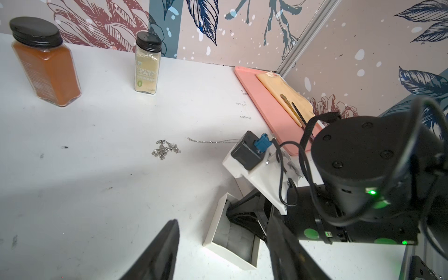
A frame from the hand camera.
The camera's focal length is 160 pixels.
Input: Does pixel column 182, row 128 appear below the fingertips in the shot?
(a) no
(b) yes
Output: a
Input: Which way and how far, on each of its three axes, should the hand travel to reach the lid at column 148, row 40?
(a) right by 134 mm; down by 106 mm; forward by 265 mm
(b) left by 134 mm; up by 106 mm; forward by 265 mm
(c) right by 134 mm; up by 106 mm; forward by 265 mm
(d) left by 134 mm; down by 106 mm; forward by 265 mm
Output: b
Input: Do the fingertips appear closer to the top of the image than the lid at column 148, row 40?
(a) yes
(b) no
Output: b
